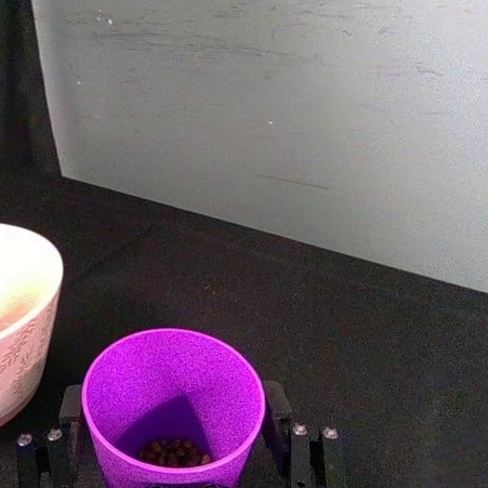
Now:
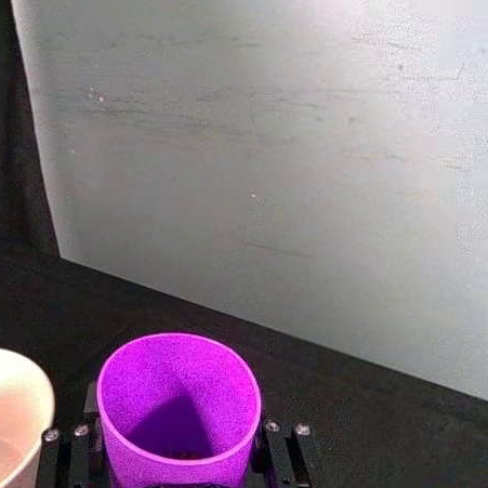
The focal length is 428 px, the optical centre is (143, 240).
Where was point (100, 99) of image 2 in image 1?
[108, 21]
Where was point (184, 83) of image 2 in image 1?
out of view
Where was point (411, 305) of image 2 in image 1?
[434, 238]
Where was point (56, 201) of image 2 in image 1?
[61, 138]
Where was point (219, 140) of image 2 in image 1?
[235, 61]
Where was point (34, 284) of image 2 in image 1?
[37, 198]
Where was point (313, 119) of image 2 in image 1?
[340, 32]
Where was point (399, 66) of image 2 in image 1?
out of view
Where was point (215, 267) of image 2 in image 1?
[227, 203]
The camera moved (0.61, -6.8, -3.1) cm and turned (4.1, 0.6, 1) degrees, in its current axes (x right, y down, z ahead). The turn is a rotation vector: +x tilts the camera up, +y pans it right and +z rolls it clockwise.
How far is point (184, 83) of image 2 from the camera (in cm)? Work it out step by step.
Same point in image 1: out of view, so can't triangulate
Depth ~ 72.9 cm
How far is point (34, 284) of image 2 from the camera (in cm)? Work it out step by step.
Same point in image 1: (37, 198)
Lens distortion: small
With the camera's turn undone = (37, 198) rotated by (-4.1, -0.6, -1) degrees = (32, 231)
Parallax in y = 231 - 284 = -53 px
Pixels from centre = 231 - 240 = -9 px
Depth = (focal length * move down - pixels from centre * move ahead) / parallax = (428 * (-6.8) - (-9) * (-3.1)) / (-53) = (-2910.4 - 27.9) / (-53) = -2938.3 / (-53) = 55.4 cm
